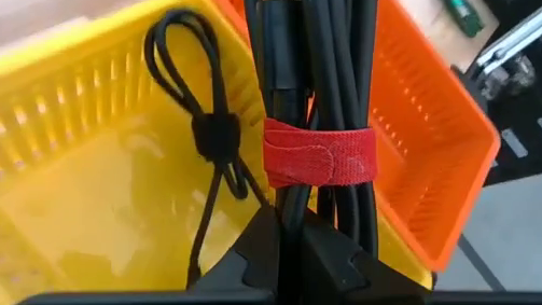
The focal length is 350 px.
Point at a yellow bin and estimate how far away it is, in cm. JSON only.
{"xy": [37, 85], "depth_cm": 10.8}
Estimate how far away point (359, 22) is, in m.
0.090
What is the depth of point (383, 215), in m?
0.140
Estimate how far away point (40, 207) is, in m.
0.143
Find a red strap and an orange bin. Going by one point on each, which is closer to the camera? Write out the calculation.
Red strap: pixel (319, 155), depth ~ 8.7 cm
Orange bin: pixel (425, 107), depth ~ 21.9 cm
Compare the depths: 8.7 < 21.9
Closer to the camera: red strap
